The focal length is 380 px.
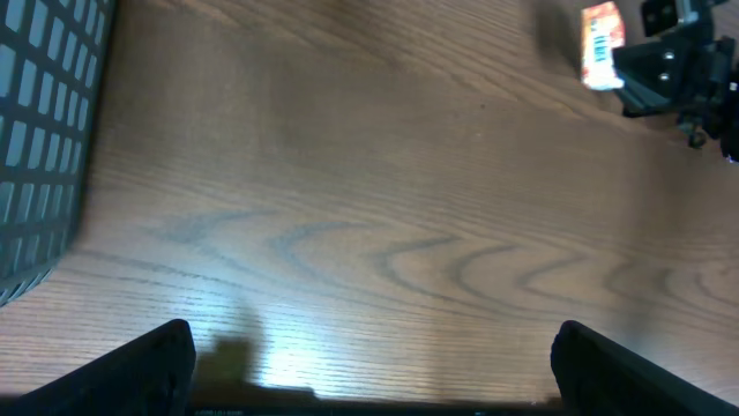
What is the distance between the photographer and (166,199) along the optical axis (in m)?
0.375

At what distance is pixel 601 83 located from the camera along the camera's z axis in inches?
14.98

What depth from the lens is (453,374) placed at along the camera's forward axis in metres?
0.458

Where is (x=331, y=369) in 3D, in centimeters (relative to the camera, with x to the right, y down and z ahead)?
(-4.5, 18.0, 42.0)

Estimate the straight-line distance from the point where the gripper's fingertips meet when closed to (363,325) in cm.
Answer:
34.7

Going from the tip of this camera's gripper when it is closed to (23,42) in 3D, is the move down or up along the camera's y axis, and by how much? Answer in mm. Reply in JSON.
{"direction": "up", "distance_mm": 129}

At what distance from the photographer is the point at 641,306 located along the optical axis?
1.743ft

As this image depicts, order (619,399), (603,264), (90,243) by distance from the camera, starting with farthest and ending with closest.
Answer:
(603,264) → (90,243) → (619,399)

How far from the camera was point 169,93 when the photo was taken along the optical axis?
1.227 feet

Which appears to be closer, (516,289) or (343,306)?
(343,306)

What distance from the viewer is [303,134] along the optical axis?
408mm

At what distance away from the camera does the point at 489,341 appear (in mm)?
469

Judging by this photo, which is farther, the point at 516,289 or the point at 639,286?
the point at 639,286

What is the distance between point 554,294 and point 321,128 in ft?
1.205

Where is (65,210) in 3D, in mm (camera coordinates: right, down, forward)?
(-268, 2, 324)

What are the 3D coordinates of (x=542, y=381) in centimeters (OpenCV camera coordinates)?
(22.4, 22.8, 49.0)

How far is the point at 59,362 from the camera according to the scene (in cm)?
35.4

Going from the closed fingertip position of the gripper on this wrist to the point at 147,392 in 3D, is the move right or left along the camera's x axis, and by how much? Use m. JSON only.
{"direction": "left", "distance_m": 0.047}

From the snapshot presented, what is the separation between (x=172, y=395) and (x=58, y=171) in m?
0.298

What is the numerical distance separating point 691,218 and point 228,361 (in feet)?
2.178

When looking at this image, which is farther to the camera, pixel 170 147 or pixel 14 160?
pixel 170 147

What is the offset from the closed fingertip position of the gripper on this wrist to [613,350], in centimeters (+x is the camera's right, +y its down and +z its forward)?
(4.9, -0.5, -2.1)

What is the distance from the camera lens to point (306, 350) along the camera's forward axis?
412 millimetres

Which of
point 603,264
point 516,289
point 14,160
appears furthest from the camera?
point 603,264

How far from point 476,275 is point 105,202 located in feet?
1.349

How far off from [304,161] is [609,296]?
45.1cm

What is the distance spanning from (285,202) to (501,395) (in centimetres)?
36.3
